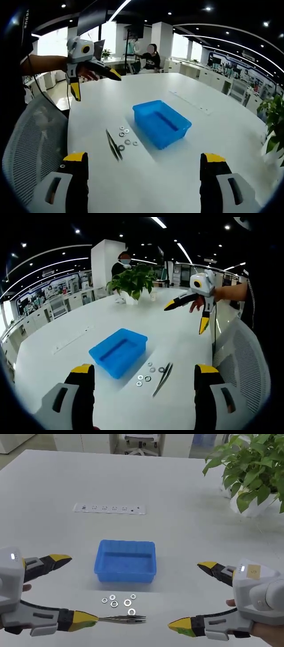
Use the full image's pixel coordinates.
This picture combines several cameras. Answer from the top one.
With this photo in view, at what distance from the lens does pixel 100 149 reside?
0.23m

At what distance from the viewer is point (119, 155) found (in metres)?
0.23

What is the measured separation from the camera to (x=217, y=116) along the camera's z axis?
15.65 inches

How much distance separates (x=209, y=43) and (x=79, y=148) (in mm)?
6876

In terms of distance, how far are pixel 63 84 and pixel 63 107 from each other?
2.06 meters

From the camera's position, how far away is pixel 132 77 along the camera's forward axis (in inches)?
32.67

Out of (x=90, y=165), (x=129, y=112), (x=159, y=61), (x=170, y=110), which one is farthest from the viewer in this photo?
(x=159, y=61)

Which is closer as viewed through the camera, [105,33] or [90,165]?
[90,165]

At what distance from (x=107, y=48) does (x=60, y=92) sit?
2.28 m

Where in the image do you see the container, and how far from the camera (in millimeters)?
(161,123), 344 millimeters

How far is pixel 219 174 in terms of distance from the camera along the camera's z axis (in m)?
0.05

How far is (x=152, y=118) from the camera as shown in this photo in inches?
14.30

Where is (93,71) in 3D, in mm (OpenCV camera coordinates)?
(-154, -112, 278)

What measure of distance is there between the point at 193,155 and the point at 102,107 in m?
0.39

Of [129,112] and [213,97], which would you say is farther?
[213,97]

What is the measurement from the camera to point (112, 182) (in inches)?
6.38

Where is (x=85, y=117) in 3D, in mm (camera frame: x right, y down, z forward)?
(-224, 41, 346)

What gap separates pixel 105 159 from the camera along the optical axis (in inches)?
8.34
